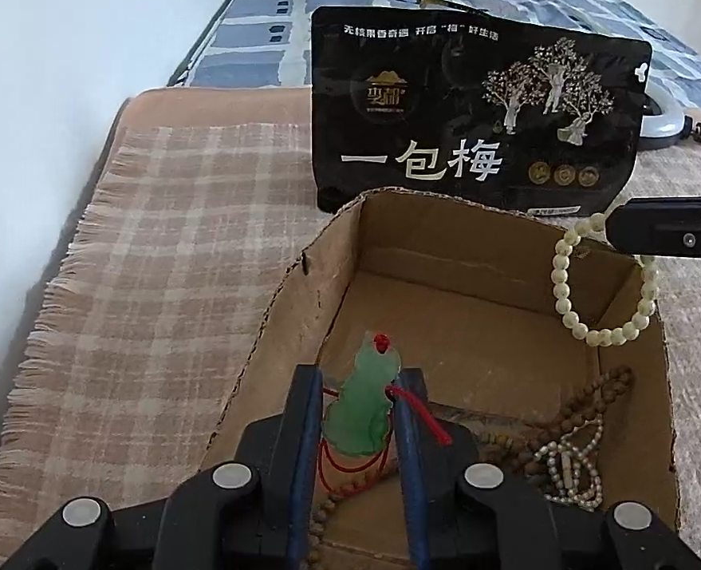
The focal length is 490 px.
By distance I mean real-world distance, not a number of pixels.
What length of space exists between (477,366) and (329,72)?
0.632 feet

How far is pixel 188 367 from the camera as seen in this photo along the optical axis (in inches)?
10.17

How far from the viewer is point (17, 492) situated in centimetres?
19.2

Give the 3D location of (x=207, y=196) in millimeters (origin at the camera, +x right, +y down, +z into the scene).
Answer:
(-109, -66, 360)

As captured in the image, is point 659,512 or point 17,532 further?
point 17,532

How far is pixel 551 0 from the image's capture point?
2.966ft

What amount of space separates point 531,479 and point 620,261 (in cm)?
12.3

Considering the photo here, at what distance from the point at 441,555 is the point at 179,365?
223 millimetres

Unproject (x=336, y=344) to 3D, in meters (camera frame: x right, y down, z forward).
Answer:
(-0.008, 0.031, 0.260)

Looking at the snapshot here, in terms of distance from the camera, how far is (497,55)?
27.5cm

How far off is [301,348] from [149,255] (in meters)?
0.147

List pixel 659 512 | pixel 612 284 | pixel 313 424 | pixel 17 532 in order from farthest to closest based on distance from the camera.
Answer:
pixel 612 284 → pixel 17 532 → pixel 659 512 → pixel 313 424

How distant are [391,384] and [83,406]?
0.651ft

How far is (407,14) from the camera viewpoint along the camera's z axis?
0.260 m

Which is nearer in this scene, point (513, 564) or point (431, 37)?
point (513, 564)

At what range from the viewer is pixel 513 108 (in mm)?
300

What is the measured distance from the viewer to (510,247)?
0.260m

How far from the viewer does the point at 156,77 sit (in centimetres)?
51.9

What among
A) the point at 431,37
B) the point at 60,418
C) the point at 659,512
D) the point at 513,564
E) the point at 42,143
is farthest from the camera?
the point at 42,143

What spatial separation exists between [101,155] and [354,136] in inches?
9.67

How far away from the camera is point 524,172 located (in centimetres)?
32.4

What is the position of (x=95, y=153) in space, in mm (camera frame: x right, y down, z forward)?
(-226, -113, 381)
